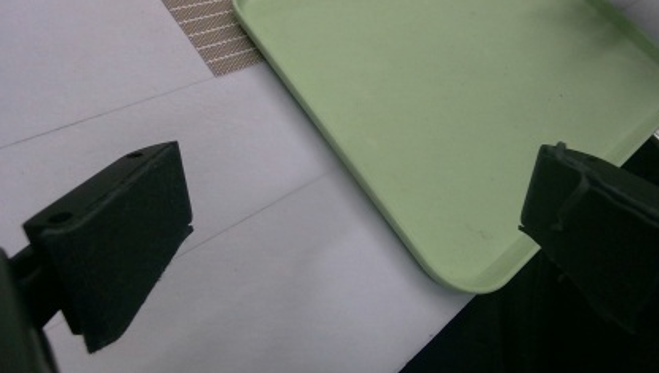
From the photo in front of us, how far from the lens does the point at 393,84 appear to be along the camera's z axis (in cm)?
25.0

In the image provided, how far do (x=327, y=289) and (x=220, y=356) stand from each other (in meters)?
0.06

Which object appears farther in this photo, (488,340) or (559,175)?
(488,340)

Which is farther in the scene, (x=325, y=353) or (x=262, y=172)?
(x=262, y=172)

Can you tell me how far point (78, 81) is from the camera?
0.639ft

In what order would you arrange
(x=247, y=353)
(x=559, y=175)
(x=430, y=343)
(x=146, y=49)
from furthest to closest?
(x=146, y=49) > (x=430, y=343) > (x=247, y=353) > (x=559, y=175)

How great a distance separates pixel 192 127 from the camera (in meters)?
0.20

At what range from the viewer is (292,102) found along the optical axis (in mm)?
226

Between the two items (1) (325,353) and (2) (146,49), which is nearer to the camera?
(1) (325,353)

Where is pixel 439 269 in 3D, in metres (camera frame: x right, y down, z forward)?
(0.063, 0.047, 0.196)

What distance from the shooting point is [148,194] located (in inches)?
2.87

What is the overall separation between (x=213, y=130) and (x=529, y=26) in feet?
1.03

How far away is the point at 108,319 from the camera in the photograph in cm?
6.3

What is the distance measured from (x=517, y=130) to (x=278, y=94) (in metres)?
0.18

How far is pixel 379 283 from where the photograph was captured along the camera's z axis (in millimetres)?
186

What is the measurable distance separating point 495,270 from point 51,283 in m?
0.21

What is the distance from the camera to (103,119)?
0.619 feet

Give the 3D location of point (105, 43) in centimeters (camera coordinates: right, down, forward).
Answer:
(-13.7, -8.7, 21.0)

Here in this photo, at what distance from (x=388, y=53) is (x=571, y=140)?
0.532ft

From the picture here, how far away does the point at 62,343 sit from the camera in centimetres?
13.9

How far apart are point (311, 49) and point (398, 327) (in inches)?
7.49

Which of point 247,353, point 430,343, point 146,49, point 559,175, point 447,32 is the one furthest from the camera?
point 447,32

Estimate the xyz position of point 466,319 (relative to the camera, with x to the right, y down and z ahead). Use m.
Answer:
(0.076, 0.074, 0.189)
